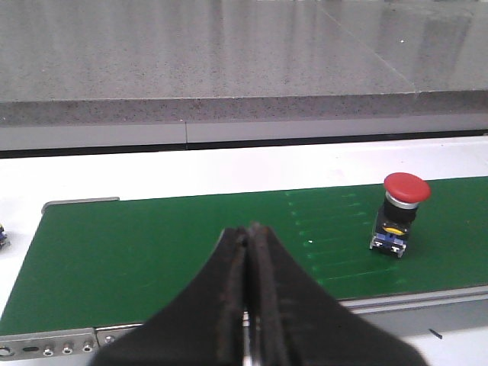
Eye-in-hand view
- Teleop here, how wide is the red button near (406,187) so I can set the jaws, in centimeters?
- 3.7 centimeters
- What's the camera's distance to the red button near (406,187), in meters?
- 0.327 meters
